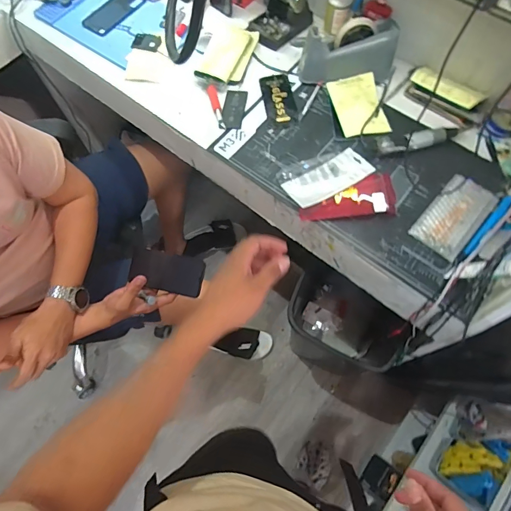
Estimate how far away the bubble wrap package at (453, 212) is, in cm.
72.8
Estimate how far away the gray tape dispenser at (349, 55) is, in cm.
84.0
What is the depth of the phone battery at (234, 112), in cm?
84.9
